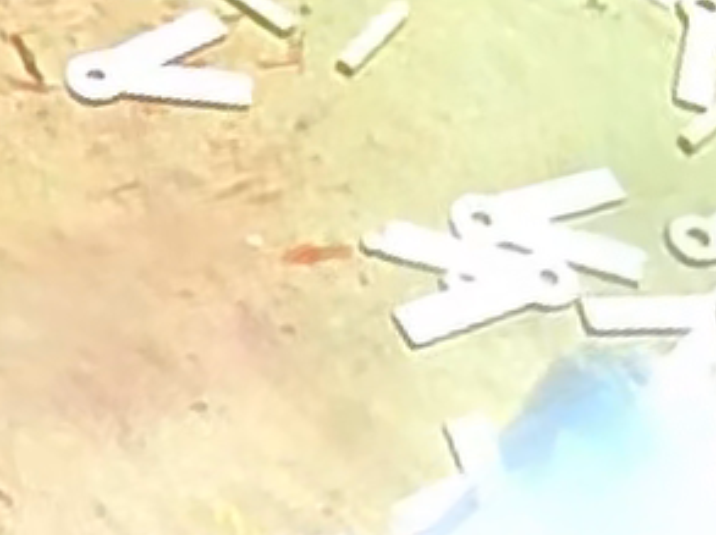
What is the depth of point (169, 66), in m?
0.417
